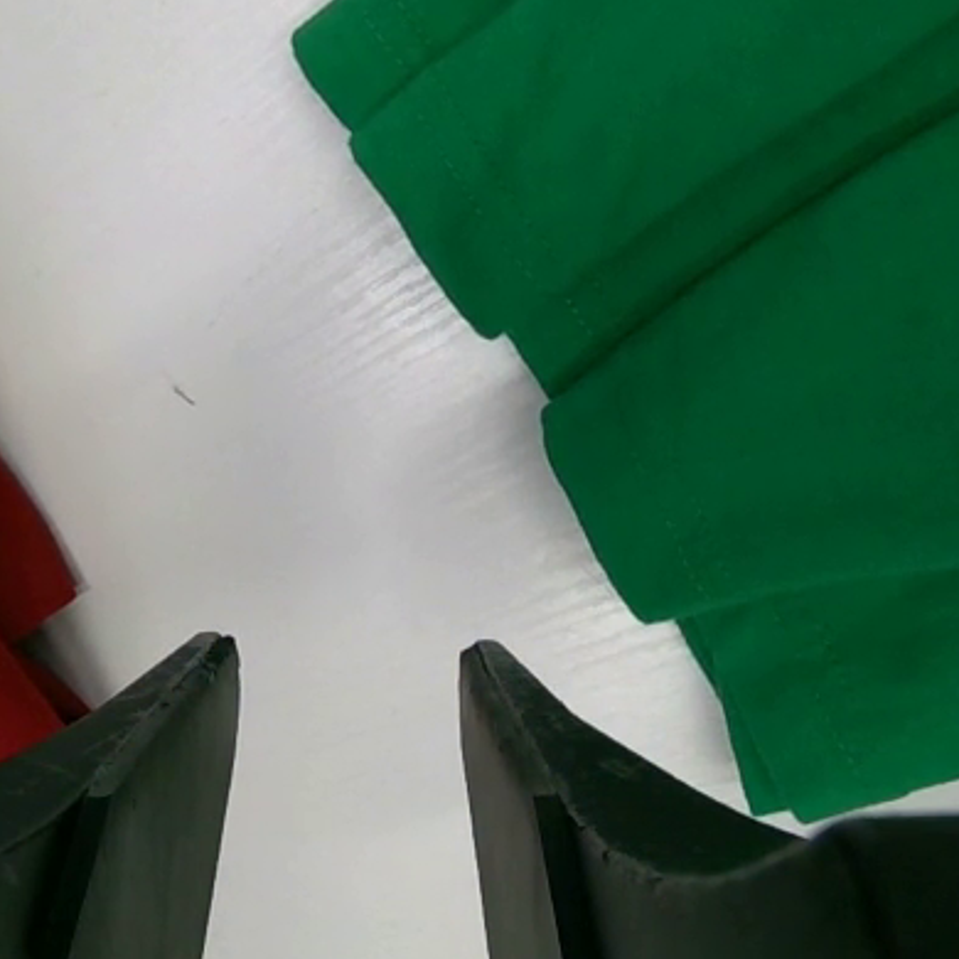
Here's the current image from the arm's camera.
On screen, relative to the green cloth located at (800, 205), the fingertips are lower.
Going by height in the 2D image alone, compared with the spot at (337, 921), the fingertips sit higher.
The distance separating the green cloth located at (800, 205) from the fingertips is 11.0 cm.
